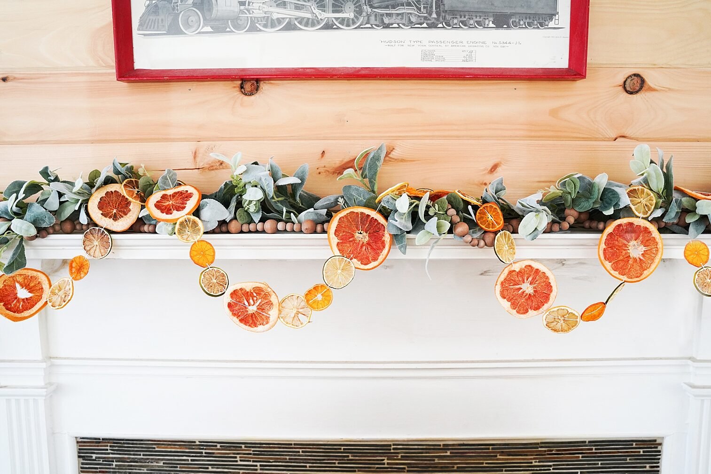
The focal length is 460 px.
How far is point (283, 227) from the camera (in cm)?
65.8
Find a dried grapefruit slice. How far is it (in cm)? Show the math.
Pixel: (630, 249)
Edges: (600, 261), (660, 237)
Size in the image = √((660 − 600)² + (261 − 237)²) = 65 px
Physical size ≈ 9.2 cm
Depth = focal length × physical size / size in the image = 460 × 9.2 / 65 = 65.1 cm
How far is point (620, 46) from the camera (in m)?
0.711
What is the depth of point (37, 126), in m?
0.721
